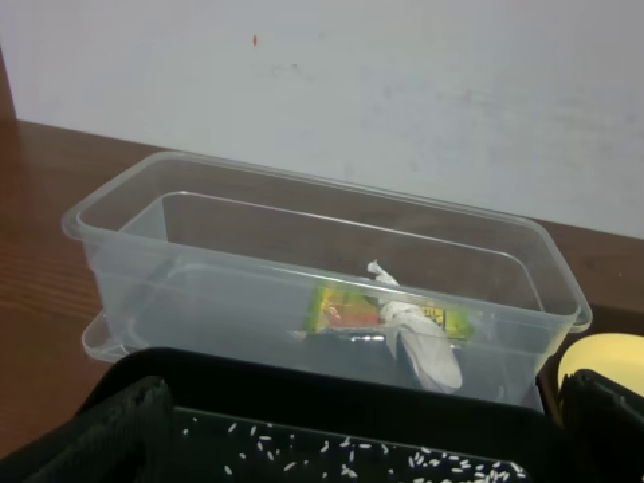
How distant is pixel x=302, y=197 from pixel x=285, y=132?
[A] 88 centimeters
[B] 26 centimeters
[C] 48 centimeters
B

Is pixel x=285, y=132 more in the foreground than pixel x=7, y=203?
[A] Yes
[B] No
B

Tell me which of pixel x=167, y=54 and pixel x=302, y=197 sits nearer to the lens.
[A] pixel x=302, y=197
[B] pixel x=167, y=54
A

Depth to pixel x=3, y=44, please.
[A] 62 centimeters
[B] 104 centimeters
A

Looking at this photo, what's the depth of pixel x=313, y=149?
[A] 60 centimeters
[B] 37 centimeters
A

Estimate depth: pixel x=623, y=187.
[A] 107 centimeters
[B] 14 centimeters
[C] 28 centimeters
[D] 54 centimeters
D

